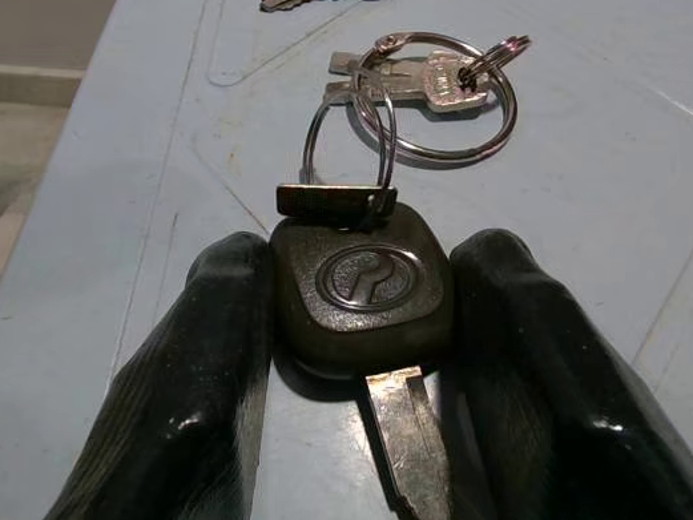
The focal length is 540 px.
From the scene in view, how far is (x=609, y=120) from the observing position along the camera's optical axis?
15.7cm

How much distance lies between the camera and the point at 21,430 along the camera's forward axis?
84mm

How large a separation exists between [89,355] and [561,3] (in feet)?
0.557

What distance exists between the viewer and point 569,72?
0.543 feet

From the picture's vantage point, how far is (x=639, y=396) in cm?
7.5

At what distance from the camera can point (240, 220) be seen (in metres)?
0.117

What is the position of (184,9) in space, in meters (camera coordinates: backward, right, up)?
(-0.149, -0.047, 0.072)

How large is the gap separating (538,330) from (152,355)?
5.6 cm

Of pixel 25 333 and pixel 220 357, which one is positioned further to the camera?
pixel 25 333

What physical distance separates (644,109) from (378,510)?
13.4 cm

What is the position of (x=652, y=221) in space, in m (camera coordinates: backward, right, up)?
(-0.124, 0.069, 0.009)

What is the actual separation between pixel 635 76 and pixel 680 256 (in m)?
0.067

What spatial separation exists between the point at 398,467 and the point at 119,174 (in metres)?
0.084

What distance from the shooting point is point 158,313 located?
100mm

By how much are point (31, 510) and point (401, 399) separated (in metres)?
0.062

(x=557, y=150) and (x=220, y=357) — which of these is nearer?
(x=220, y=357)

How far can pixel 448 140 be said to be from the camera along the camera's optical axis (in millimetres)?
134

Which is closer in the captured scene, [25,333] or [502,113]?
[25,333]

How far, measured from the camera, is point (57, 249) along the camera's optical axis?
0.361 feet

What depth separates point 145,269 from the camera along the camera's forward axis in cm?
10.4

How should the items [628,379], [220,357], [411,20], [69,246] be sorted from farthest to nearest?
[411,20]
[69,246]
[628,379]
[220,357]

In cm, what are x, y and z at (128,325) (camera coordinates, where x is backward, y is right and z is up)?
(-9.7, -4.0, -1.2)

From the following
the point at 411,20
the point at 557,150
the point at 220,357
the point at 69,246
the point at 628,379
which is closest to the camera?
the point at 220,357
